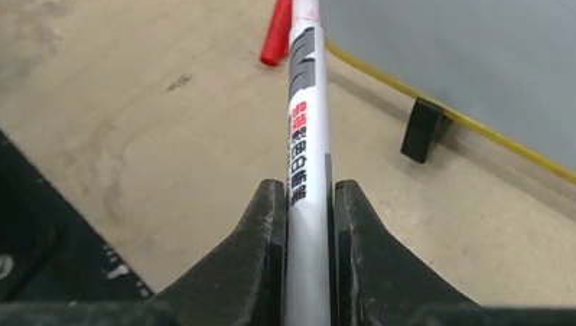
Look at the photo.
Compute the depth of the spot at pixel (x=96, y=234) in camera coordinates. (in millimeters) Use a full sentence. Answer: The depth of the spot at pixel (x=96, y=234) is 347 millimeters.
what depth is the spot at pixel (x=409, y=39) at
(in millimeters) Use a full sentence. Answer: The distance between the lens and the spot at pixel (x=409, y=39) is 272 millimeters.
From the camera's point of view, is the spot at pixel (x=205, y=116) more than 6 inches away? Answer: Yes
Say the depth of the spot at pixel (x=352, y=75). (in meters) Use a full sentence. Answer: Seen from the camera, the spot at pixel (x=352, y=75) lies at a depth of 0.330 meters.
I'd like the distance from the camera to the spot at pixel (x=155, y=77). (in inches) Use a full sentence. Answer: The estimated depth of the spot at pixel (x=155, y=77) from the camera is 14.6 inches.
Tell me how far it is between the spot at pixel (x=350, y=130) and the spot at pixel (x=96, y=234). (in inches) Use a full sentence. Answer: The distance from the spot at pixel (x=350, y=130) to the spot at pixel (x=96, y=234) is 5.9 inches.
